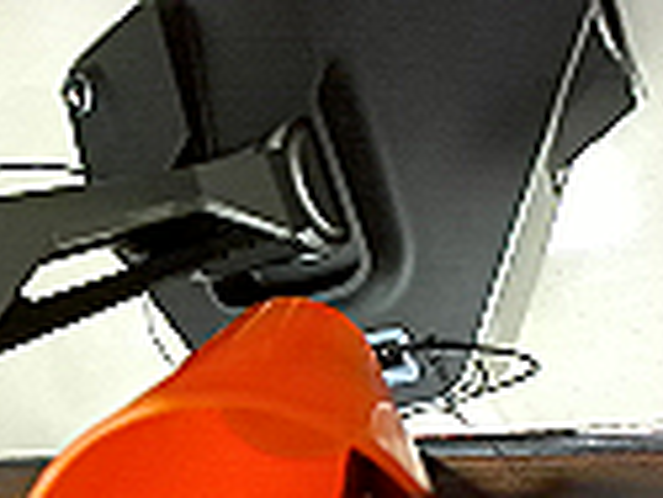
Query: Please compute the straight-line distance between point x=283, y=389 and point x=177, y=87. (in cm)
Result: 56.1 cm
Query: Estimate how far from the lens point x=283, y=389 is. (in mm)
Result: 111 mm
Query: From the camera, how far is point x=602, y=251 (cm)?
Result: 66.7 cm
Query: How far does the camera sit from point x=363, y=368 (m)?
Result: 0.143 m
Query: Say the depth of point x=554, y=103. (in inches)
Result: 15.1 in
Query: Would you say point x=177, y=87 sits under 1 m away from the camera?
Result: yes
